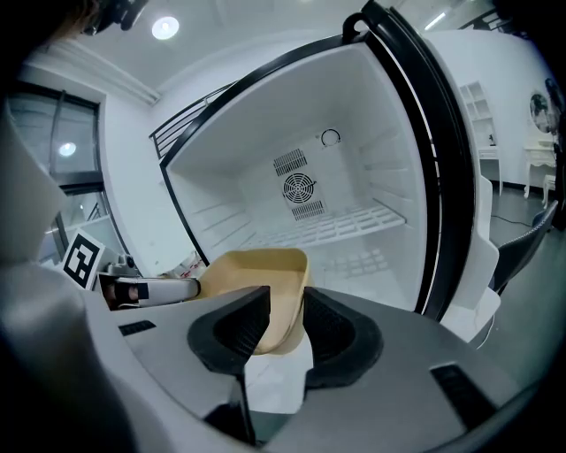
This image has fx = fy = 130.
Input: Which sits in front relative to the camera, pixel (x=325, y=238) or pixel (x=287, y=285)?
Output: pixel (x=287, y=285)
Input: Which sits in front relative to the camera, pixel (x=202, y=174) or pixel (x=403, y=271)?
Output: pixel (x=403, y=271)
Input: Which sits in front relative to the camera, pixel (x=189, y=161) or pixel (x=175, y=252)?
Output: pixel (x=189, y=161)
Input: Estimate, in the real 3D scene, the distance from pixel (x=175, y=252) to pixel (x=355, y=227). Round it.
Output: about 3.28 m
Input: How far off is pixel (x=355, y=227) from whoever took this picture? Round it.
Output: about 0.20 m
Input: Distance of pixel (x=287, y=285) relative to pixel (x=403, y=271)? Round it.
Output: about 0.23 m
